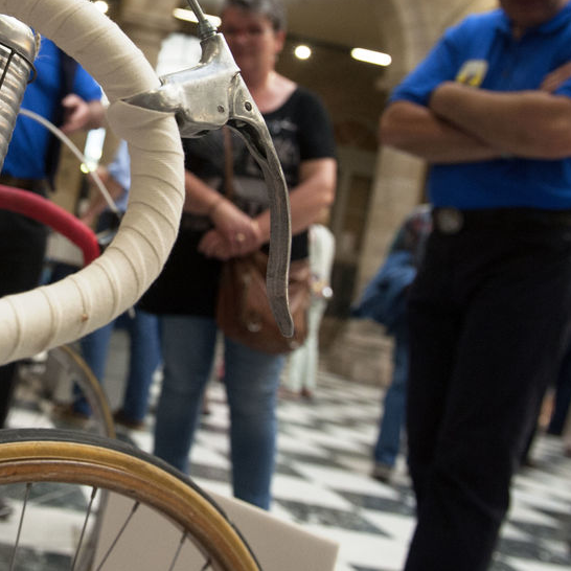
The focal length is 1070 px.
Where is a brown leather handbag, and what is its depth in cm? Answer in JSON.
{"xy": [252, 294], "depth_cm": 266.6}
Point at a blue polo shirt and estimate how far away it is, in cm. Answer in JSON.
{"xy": [526, 70], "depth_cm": 243.1}
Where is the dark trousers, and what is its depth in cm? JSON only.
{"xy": [0, 279], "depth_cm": 290.7}
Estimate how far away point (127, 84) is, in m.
1.140
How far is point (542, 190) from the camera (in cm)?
229.2
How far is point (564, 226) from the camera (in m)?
2.285
